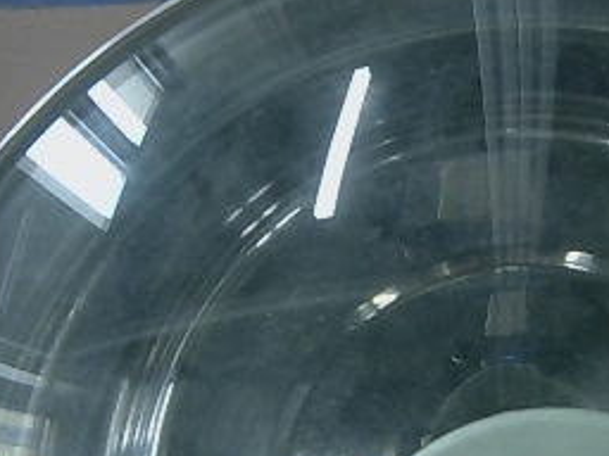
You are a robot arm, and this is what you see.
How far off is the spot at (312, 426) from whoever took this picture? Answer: 229 millimeters.
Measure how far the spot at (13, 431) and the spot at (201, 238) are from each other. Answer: 46 millimeters.
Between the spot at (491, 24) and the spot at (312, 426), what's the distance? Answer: 92 millimeters.
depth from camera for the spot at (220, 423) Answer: 226 millimeters.
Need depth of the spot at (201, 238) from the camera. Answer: 210 millimeters.
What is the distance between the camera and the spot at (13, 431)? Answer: 199 millimeters.
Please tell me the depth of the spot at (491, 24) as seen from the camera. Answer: 186 millimeters.
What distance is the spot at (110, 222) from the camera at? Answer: 200 millimeters.
